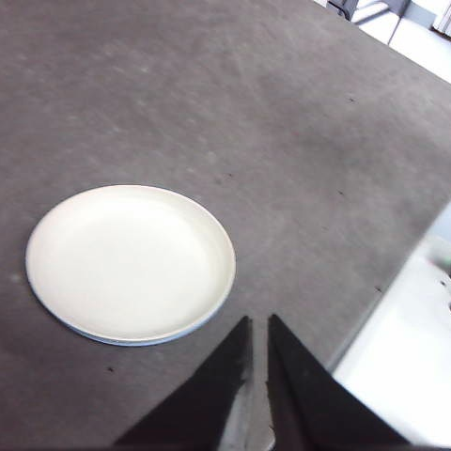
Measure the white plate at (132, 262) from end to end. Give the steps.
Real size ≈ 21.1 cm
Opposite edges: (26, 265), (235, 265)
Size in the image = 235 − 26 = 209 px
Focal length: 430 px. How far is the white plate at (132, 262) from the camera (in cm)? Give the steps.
Depth = focal length × real size / size in the image = 430 × 21.1 / 209 = 43.4 cm
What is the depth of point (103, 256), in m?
0.47
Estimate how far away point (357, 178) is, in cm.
66.4
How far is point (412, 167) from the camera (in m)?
0.72
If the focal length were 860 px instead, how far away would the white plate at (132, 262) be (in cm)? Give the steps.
Depth = focal length × real size / size in the image = 860 × 21.1 / 209 = 86.8 cm
